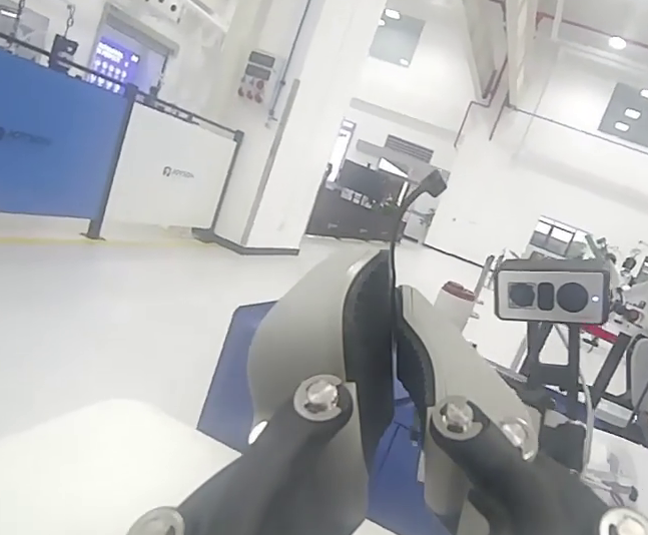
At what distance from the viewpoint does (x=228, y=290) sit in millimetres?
3682

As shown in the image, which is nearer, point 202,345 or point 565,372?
point 565,372

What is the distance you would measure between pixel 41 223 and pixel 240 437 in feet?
11.717

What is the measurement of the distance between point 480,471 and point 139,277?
3486mm

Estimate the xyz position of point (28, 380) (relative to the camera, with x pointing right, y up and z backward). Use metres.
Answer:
(-1.075, -0.413, -1.868)

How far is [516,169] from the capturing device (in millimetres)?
7158

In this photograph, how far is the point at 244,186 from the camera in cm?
470.1

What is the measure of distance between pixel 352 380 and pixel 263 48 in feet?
15.797

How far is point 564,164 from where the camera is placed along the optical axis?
690.3 cm

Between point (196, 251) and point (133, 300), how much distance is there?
1.568m

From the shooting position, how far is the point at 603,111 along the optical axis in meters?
6.709

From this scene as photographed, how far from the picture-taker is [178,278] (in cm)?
358.0

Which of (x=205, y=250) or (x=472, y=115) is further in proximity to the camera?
(x=472, y=115)

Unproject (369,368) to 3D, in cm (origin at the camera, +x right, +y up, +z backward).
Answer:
(1.0, -2.3, -10.9)

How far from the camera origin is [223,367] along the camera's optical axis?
78.4cm

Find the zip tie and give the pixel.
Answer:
(399,212)

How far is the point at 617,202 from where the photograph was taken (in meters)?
6.605

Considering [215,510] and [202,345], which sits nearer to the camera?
[215,510]
